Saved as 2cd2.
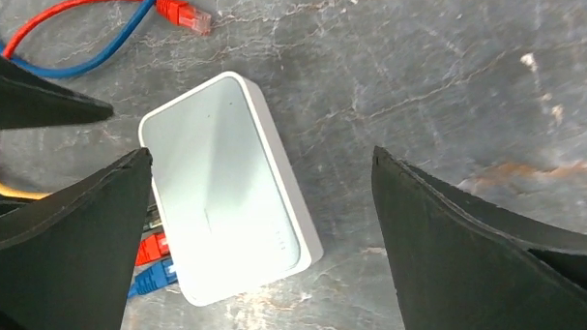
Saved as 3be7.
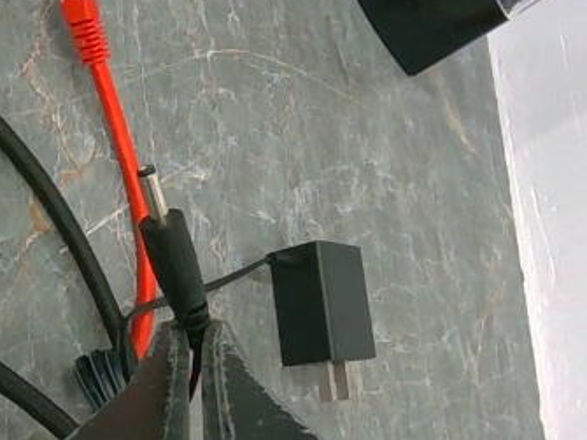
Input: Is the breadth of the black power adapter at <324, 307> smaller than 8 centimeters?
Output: Yes.
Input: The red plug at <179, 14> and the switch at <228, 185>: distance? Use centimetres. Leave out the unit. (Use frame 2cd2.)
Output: 11.0
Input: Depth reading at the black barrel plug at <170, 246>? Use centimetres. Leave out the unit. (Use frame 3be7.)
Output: 13.5
